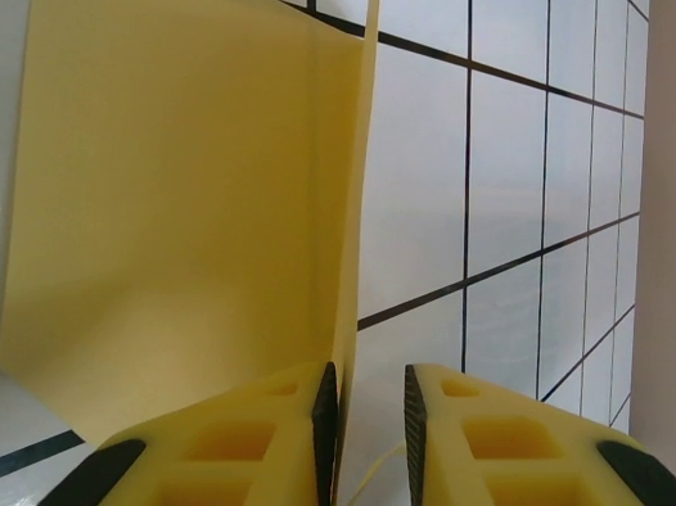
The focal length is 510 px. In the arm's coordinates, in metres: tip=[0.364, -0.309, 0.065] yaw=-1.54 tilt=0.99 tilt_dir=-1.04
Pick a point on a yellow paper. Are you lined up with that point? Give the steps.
Yellow paper: pixel (181, 269)
Where the gripper would land, going straight down: (198, 331)
Error right in the picture ~ -0.005 m
Error up in the picture ~ 0.016 m
Picture right, in the arm's axes = (cos(yaw), sin(yaw)) = (cos(-1.54), sin(-1.54)) = (0.031, -1.000)
Picture up, in the arm's axes = (-sin(yaw), cos(yaw)) = (1.000, 0.031)
Move = error right * picture right + error up * picture up = -0.005 * (0.031, -1.000) + 0.016 * (1.000, 0.031) = (0.016, 0.005) m
Target = tip + move = (0.364, -0.309) + (0.016, 0.005) = (0.380, -0.304) m
Distance to move = sqrt(0.016**2 + 0.005**2) = 0.017 m
Lined up (within 0.02 m)? 0.017 < 0.02, so yes
